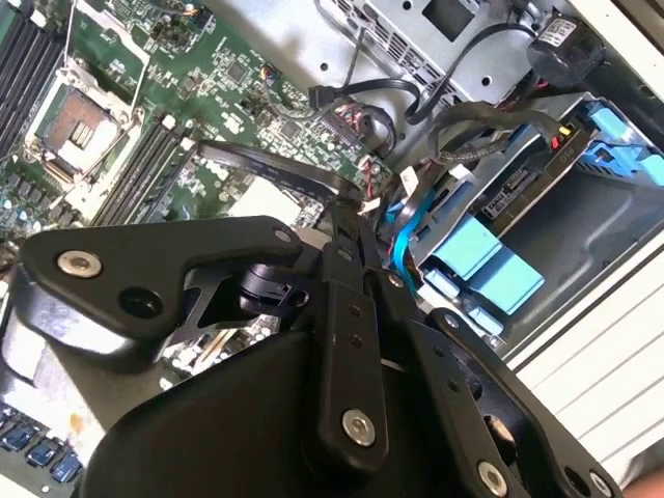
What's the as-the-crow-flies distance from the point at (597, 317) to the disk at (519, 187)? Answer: 25.0cm.
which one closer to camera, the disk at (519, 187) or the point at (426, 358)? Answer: The point at (426, 358).
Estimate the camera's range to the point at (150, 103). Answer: 32.4cm.
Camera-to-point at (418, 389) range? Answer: 8.1cm.
